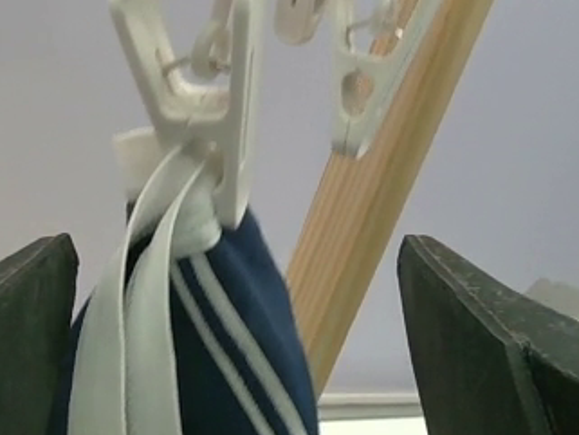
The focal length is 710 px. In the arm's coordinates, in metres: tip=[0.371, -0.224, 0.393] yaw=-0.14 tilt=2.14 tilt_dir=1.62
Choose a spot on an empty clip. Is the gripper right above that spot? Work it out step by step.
Empty clip: pixel (376, 73)
Spot straight below the gripper: (237, 249)
Error right in the image ≈ 0.028 m
Error up in the image ≈ 0.060 m
Image right, in the arm's axes = (cos(yaw), sin(yaw)) = (cos(-0.14), sin(-0.14)) = (0.990, -0.140)
Image up, in the arm's axes = (-sin(yaw), cos(yaw)) = (0.140, 0.990)
Move = error right × image right + error up × image up = 0.028 × (0.990, -0.140) + 0.060 × (0.140, 0.990) = (0.036, 0.055) m
Target = tip + move = (0.371, -0.224) + (0.036, 0.055) = (0.407, -0.169) m
Distance to move = √(0.036² + 0.055²) = 0.066 m
Lined up (within 0.02 m)? 0.066 ≥ 0.02, so no
